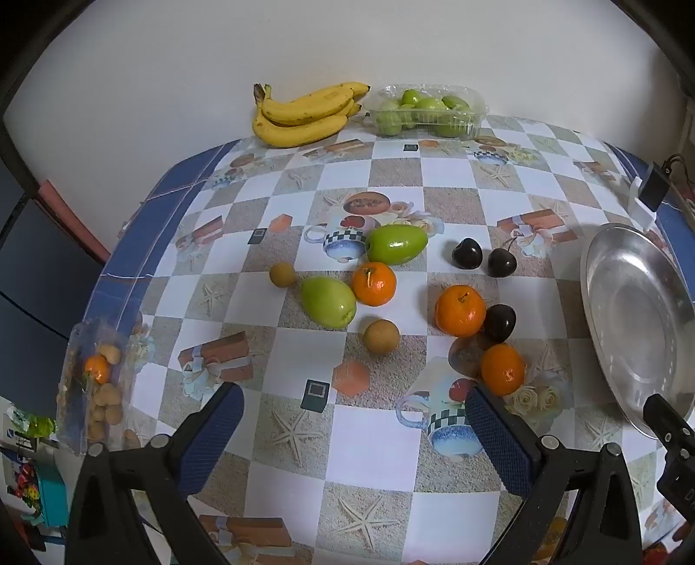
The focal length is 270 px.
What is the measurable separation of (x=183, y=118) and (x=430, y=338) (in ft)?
2.303

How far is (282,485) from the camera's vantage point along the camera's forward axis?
17.1 centimetres

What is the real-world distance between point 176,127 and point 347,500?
30.91 inches

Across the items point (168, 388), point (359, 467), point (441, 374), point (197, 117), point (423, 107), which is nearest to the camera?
point (359, 467)

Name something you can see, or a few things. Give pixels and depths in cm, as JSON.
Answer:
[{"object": "dark cherry", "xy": [500, 323], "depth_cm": 17.6}, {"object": "plastic tub", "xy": [428, 111], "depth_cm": 29.9}, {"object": "small orange", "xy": [503, 368], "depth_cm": 15.5}, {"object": "little brown fruit", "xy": [381, 336], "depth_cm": 19.4}]

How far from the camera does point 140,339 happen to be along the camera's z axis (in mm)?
271

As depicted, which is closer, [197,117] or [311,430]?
[311,430]

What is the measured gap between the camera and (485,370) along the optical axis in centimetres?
16.2

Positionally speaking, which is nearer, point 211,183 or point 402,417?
point 402,417

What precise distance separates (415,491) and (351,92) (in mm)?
531

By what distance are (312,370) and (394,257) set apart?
0.382ft

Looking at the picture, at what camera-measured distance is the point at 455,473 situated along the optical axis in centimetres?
15.4

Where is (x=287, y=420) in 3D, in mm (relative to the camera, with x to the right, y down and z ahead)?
(-52, 92, 197)

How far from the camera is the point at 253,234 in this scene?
30.3 centimetres

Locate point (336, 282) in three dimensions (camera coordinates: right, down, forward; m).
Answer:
(-0.012, -0.018, 0.210)

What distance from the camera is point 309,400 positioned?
0.200 metres

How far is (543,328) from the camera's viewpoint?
18.7cm

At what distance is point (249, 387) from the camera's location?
0.706ft
